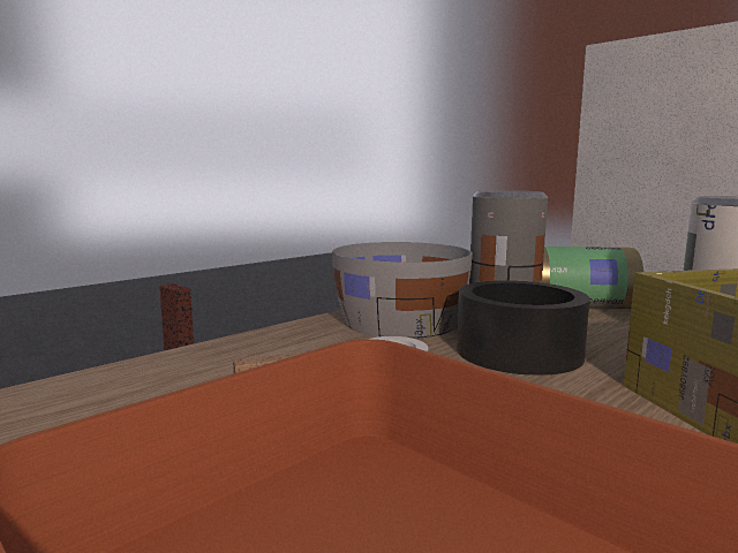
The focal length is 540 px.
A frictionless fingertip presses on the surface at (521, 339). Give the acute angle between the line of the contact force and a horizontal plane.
0 degrees.
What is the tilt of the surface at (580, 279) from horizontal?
83 degrees.
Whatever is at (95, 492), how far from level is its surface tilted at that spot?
90 degrees.
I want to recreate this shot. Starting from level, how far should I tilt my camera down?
11 degrees.
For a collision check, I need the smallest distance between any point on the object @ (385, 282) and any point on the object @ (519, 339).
11 mm.
